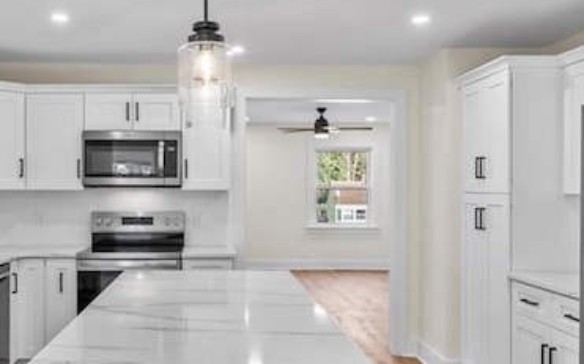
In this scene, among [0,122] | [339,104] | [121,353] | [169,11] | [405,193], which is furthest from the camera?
[339,104]

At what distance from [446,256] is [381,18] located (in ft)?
6.32

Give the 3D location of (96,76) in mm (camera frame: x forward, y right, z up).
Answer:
(4967, -1723, 932)

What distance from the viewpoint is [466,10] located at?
12.5 feet

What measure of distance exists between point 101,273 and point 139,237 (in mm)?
664

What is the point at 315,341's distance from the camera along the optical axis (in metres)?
1.83

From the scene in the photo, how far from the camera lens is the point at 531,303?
3.55 meters

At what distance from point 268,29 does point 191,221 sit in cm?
188

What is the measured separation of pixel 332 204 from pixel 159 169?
5.95m

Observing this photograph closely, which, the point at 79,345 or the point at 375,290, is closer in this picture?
the point at 79,345

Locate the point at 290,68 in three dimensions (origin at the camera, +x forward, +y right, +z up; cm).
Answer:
(516, -3, 99)

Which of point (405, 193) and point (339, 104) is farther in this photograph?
point (339, 104)

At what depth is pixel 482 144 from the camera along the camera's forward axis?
4250 millimetres

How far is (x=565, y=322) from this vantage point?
3.18 m

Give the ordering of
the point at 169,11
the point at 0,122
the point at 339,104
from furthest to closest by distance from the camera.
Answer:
1. the point at 339,104
2. the point at 0,122
3. the point at 169,11

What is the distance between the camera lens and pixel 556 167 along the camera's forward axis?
13.0 feet

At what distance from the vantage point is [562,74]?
3.93 meters

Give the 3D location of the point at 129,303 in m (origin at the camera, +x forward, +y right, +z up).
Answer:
(2.30, -0.67, -0.50)

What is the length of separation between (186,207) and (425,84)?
2302 millimetres

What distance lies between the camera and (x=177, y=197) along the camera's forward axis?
504 centimetres

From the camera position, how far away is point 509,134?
3912mm

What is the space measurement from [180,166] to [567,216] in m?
2.79

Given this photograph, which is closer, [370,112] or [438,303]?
[438,303]
